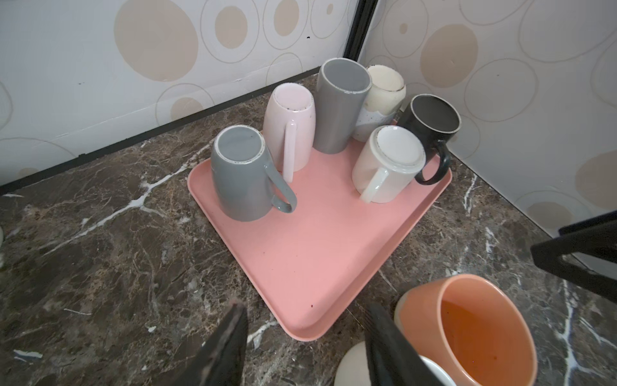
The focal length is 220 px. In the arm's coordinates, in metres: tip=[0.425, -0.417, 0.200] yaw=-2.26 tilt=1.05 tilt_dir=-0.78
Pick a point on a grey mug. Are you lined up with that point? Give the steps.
Grey mug: at (240, 174)
Spot straight below the gripper: (279, 335)
Gap right in the picture ~ -0.053 m
Gap up in the picture ~ 0.131 m
Picture right, in the arm's axes = (cos(yaw), sin(yaw)) = (cos(-2.26), sin(-2.26)) = (-0.636, -0.772)
Picture up, in the arm's axes = (-sin(yaw), cos(yaw)) = (0.772, -0.636)
Move = gap right * picture right + gap up * picture up = -0.053 * (-0.636, -0.772) + 0.131 * (0.772, -0.636) = (0.135, -0.042) m
Goal = tip + move = (0.425, -0.417) + (0.135, -0.042) = (0.560, -0.459) m
Distance to move = sqrt(0.135**2 + (-0.042)**2) = 0.141 m
Lined up (within 0.02 m)? 0.141 >= 0.02, so no
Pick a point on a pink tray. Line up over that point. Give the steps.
Pink tray: at (317, 250)
Spot straight below the gripper: (279, 335)
Gap right in the picture ~ 0.047 m
Gap up in the picture ~ 0.091 m
Picture right, in the arm's axes = (cos(yaw), sin(yaw)) = (cos(-2.26), sin(-2.26)) = (-0.636, -0.772)
Picture up, in the arm's axes = (-sin(yaw), cos(yaw)) = (0.772, -0.636)
Move = gap right * picture right + gap up * picture up = 0.047 * (-0.636, -0.772) + 0.091 * (0.772, -0.636) = (0.040, -0.094) m
Goal = tip + move = (0.425, -0.417) + (0.040, -0.094) = (0.465, -0.511) m
Distance to move = sqrt(0.040**2 + (-0.094)**2) = 0.102 m
Lined up to begin with (within 0.02 m)? 0.102 >= 0.02, so no
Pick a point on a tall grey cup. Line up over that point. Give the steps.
Tall grey cup: at (336, 107)
Spot straight below the gripper: (279, 335)
Gap right in the picture ~ 0.061 m
Gap up in the picture ~ 0.252 m
Picture right, in the arm's axes = (cos(yaw), sin(yaw)) = (cos(-2.26), sin(-2.26)) = (-0.636, -0.772)
Picture up, in the arm's axes = (-sin(yaw), cos(yaw)) = (0.772, -0.636)
Move = gap right * picture right + gap up * picture up = 0.061 * (-0.636, -0.772) + 0.252 * (0.772, -0.636) = (0.156, -0.207) m
Goal = tip + move = (0.425, -0.417) + (0.156, -0.207) = (0.581, -0.624) m
Distance to move = sqrt(0.156**2 + (-0.207)**2) = 0.259 m
Lined up to begin with (within 0.02 m)? 0.259 >= 0.02, so no
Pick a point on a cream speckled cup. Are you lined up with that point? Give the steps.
Cream speckled cup: at (384, 93)
Spot straight below the gripper: (279, 335)
Gap right in the picture ~ 0.139 m
Gap up in the picture ~ 0.292 m
Picture right, in the arm's axes = (cos(yaw), sin(yaw)) = (cos(-2.26), sin(-2.26)) = (-0.636, -0.772)
Picture up, in the arm's axes = (-sin(yaw), cos(yaw)) = (0.772, -0.636)
Move = gap right * picture right + gap up * picture up = 0.139 * (-0.636, -0.772) + 0.292 * (0.772, -0.636) = (0.137, -0.293) m
Goal = tip + move = (0.425, -0.417) + (0.137, -0.293) = (0.562, -0.710) m
Distance to move = sqrt(0.137**2 + (-0.293)**2) = 0.323 m
Lined up (within 0.02 m)? 0.323 >= 0.02, so no
